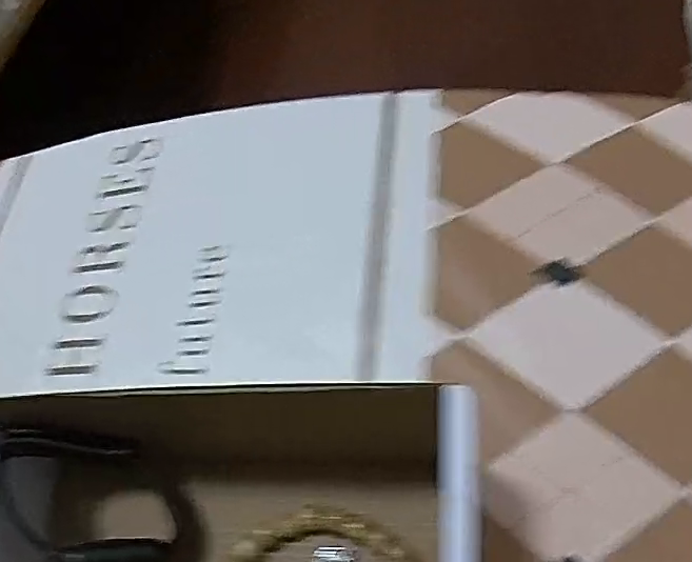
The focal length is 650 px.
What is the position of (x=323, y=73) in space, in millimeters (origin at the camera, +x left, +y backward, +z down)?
(40, -1042, -348)

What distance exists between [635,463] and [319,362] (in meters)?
0.126

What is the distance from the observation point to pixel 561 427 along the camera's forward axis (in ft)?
0.727

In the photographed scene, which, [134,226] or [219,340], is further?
[134,226]

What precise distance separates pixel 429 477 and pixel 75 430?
0.128 meters

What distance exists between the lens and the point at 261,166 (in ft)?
1.044

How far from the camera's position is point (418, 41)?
1048 millimetres

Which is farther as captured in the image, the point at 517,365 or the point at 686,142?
the point at 686,142

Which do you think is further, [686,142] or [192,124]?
[192,124]

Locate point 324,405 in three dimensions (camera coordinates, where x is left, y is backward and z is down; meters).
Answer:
(0.006, -0.183, 0.035)

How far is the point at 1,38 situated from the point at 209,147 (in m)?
0.477

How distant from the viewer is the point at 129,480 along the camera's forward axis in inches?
9.49

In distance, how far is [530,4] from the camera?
106.8 cm

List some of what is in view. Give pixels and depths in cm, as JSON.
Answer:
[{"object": "black wristband", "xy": [111, 516], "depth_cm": 23.5}]

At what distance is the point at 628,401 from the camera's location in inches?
8.73

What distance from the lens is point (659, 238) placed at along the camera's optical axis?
0.257 m

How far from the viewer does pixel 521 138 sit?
0.978 ft

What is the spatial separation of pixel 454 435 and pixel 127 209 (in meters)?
0.231
